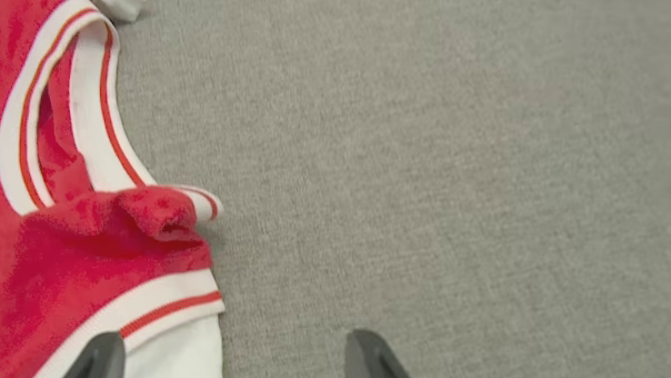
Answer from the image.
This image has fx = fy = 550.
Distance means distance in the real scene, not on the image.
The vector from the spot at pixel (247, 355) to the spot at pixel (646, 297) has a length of 13.5 centimetres.
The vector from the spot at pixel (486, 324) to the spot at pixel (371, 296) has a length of 3.8 centimetres.
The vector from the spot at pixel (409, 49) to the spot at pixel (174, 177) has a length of 12.7 centimetres.
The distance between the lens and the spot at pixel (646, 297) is 20.1 centimetres.
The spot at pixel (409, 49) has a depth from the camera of 28.0 centimetres.
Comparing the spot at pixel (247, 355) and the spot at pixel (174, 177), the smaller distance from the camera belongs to the spot at pixel (247, 355).
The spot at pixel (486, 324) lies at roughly 19.0 centimetres from the camera.
